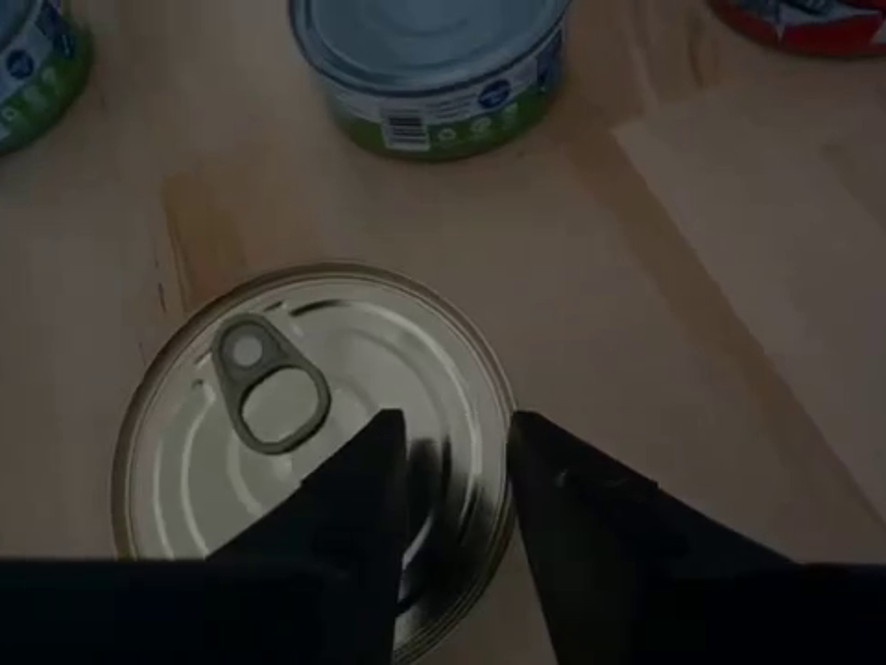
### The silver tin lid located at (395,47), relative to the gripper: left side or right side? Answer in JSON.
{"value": "left"}

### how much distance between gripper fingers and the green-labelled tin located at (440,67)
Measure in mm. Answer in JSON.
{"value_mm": 106}

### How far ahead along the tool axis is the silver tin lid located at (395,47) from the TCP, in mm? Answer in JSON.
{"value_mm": 88}

